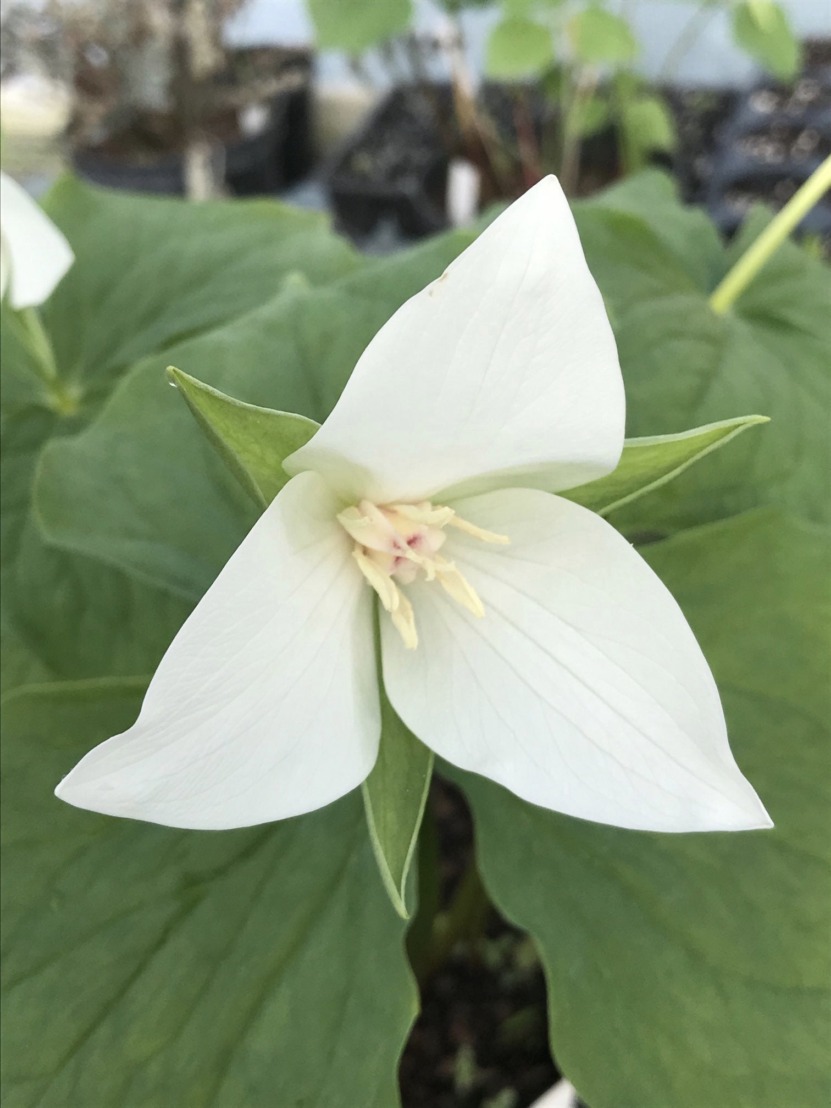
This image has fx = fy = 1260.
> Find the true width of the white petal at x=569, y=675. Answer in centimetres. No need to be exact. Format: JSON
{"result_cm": 3}
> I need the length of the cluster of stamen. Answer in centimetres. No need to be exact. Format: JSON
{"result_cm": 2}
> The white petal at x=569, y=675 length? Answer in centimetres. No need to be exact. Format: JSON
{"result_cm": 5}
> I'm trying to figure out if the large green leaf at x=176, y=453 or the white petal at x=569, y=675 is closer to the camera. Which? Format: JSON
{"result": "white petal"}
